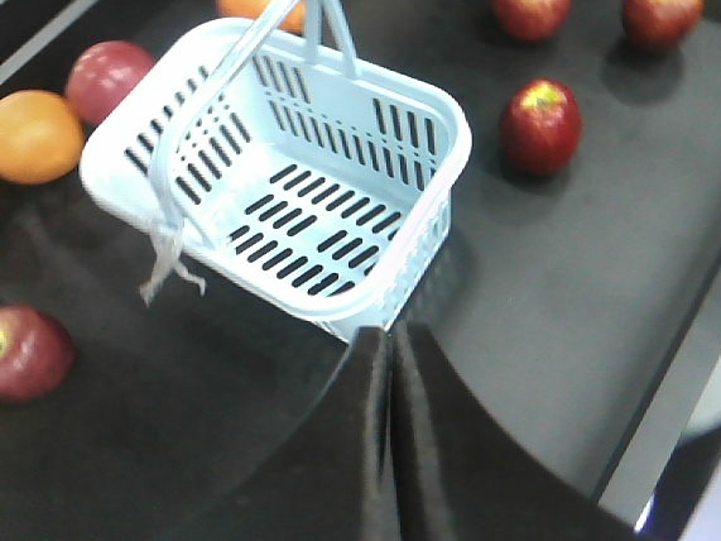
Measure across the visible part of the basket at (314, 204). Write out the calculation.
Actual size ≈ 27.8 cm
Endpoints: (158, 62), (411, 291)
Size in the image = sqrt((411 - 158)^2 + (291 - 62)^2) = 341 px
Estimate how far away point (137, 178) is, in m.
0.519
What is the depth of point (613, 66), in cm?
63.6
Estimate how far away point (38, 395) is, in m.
0.546
